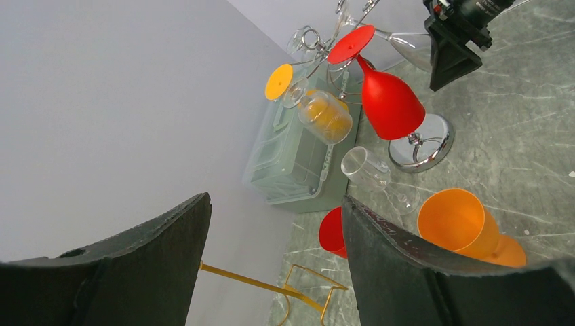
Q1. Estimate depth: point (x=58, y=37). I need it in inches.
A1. Roughly 24.2 in from the viewpoint.

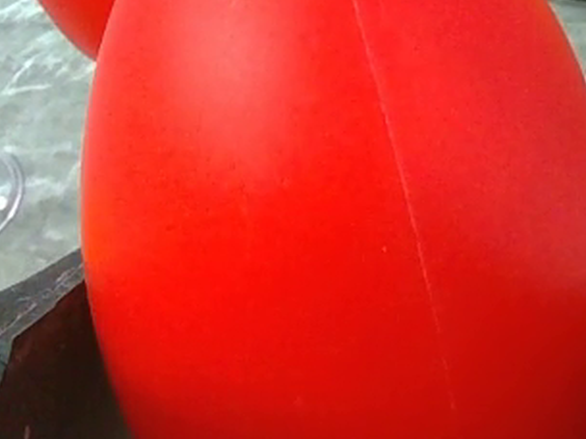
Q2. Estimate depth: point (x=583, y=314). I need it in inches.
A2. Roughly 3.7 in from the viewpoint.

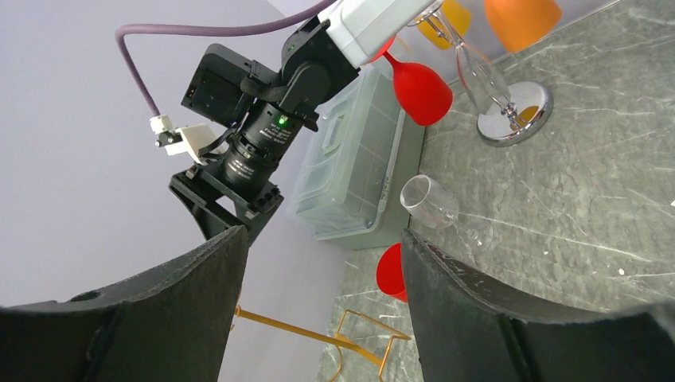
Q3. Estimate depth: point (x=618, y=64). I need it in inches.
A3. Roughly 22.5 in from the viewpoint.

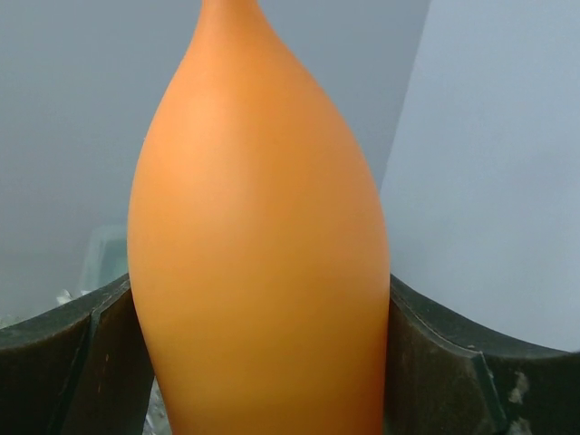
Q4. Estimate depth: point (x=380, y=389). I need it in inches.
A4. Roughly 4.1 in from the viewpoint.

